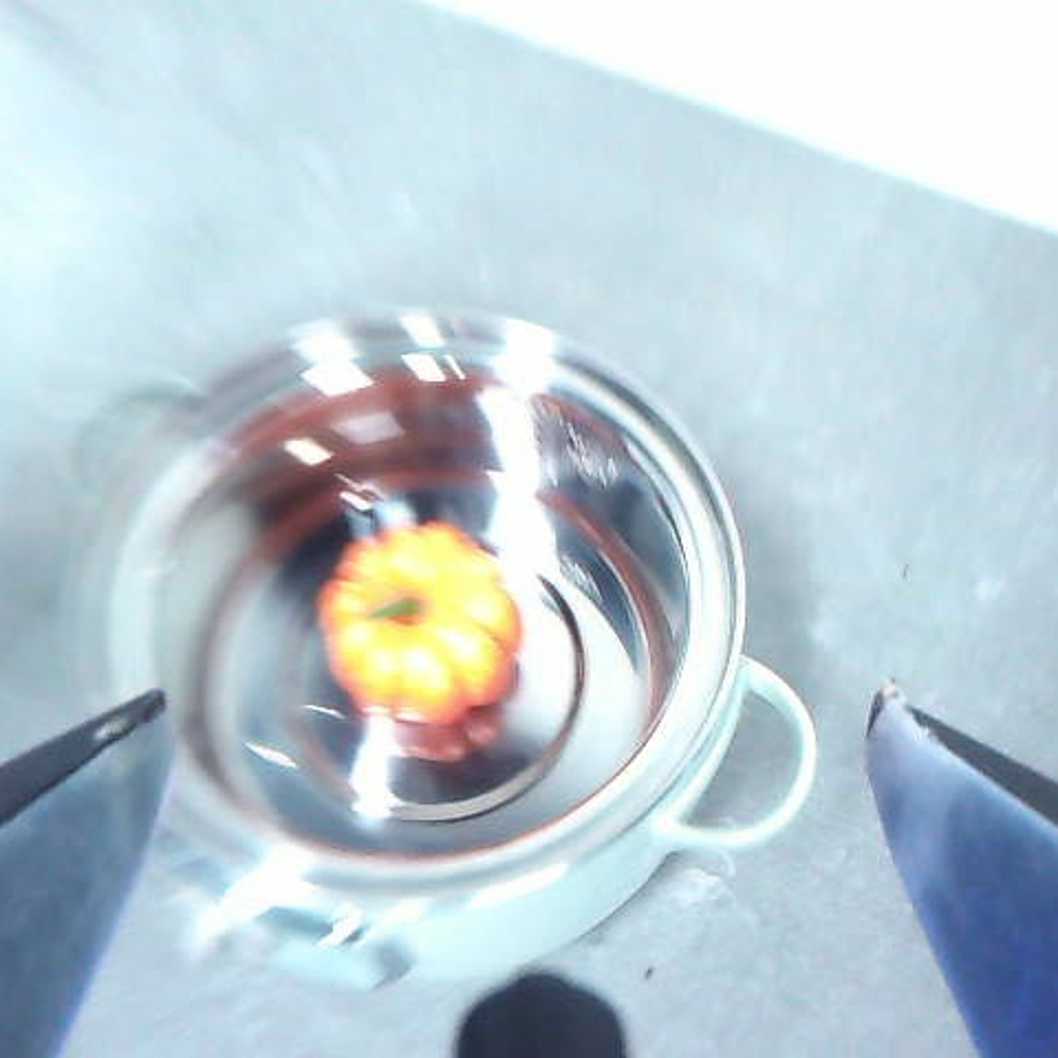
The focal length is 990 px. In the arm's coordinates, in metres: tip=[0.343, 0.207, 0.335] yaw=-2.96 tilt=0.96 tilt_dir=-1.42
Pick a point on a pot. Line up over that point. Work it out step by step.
Pot: pixel (382, 860)
Spot straight below the gripper: (483, 1032)
Offset right in the image ≈ -0.034 m
Offset up in the image ≈ 0.031 m
Image right, in the arm's axes = (cos(yaw), sin(yaw)) = (cos(-2.96), sin(-2.96)) = (-0.984, -0.181)
Image up, in the arm's axes = (-sin(yaw), cos(yaw)) = (0.181, -0.984)
Move = offset right × image right + offset up × image up = -0.034 × (-0.984, -0.181) + 0.031 × (0.181, -0.984) = (0.039, -0.024) m
New position = tip + move = (0.343, 0.207) + (0.039, -0.024) = (0.382, 0.183) m
Length of the move = √(0.039² + (-0.024)²) = 0.046 m
Already lined up (within 0.02 m)? 0.046 ≥ 0.02, so no
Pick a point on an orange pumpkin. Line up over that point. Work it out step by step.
Orange pumpkin: pixel (422, 622)
Spot straight below the gripper: (483, 1032)
Offset right in the image ≈ -0.029 m
Offset up in the image ≈ 0.125 m
Image right, in the arm's axes = (cos(yaw), sin(yaw)) = (cos(-2.96), sin(-2.96)) = (-0.984, -0.181)
Image up, in the arm's axes = (-sin(yaw), cos(yaw)) = (0.181, -0.984)
Move = offset right × image right + offset up × image up = -0.029 × (-0.984, -0.181) + 0.125 × (0.181, -0.984) = (0.051, -0.118) m
New position = tip + move = (0.343, 0.207) + (0.051, -0.118) = (0.394, 0.089) m
Length of the move = √(0.051² + (-0.118)²) = 0.129 m
Already lined up (within 0.02 m)? 0.129 ≥ 0.02, so no
